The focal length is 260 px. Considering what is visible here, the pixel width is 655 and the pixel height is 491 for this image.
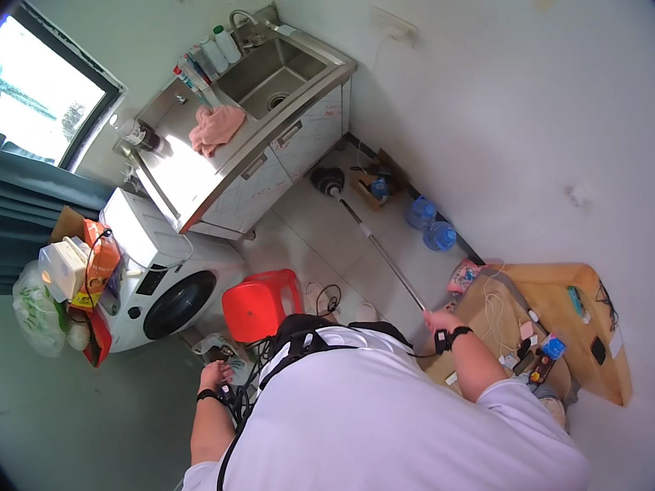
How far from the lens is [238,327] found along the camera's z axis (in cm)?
102.5

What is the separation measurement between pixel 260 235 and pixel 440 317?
1102 mm

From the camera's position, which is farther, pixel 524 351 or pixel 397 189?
pixel 397 189

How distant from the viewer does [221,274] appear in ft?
4.082

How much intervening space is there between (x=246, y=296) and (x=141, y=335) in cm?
52.0

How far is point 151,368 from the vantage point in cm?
86.4

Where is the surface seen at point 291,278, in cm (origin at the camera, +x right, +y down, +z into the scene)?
(-19.1, 17.3, 135.9)

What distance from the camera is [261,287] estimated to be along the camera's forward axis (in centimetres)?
104.3

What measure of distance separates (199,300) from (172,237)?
0.436m

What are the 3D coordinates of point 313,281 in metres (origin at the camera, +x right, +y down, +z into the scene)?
(-0.076, 0.193, 1.423)

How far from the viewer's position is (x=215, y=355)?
126.5 cm

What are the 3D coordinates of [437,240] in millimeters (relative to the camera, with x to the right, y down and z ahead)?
(517, -26, 1163)

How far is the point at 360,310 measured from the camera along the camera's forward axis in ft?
4.447

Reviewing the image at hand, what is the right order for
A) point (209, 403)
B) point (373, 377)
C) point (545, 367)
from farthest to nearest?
point (545, 367), point (209, 403), point (373, 377)

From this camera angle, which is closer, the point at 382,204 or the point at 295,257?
the point at 382,204

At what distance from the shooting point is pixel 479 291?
1053mm

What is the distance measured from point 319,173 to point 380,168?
0.336 m

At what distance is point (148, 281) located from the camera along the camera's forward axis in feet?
2.439

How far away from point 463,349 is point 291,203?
1.161 meters

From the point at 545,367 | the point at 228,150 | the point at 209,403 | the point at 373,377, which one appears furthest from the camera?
the point at 545,367

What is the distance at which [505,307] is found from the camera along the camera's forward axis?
0.945 metres

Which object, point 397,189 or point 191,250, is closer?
point 191,250

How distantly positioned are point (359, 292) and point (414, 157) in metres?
0.764
